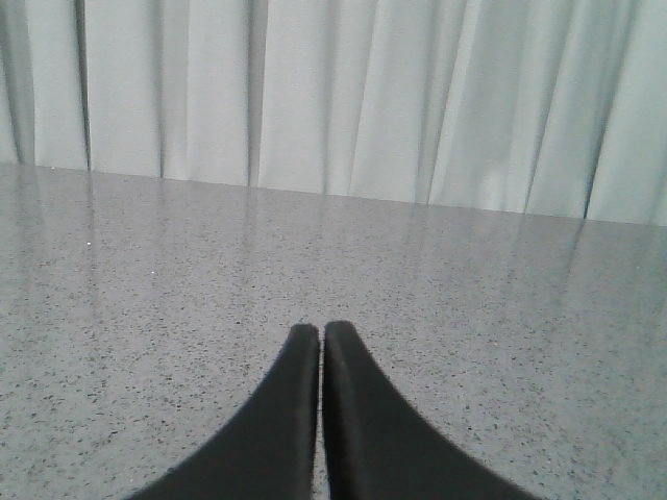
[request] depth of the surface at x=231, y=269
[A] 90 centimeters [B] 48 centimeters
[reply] B
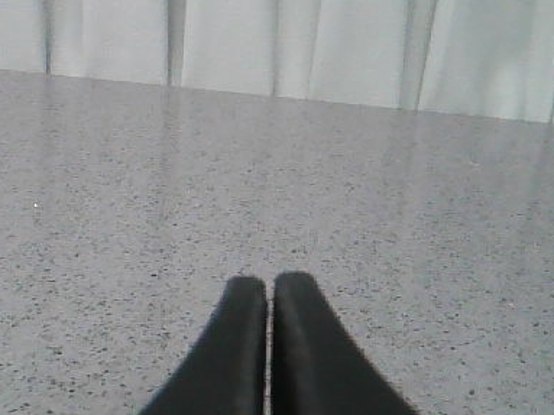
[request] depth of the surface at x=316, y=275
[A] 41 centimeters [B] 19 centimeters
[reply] A
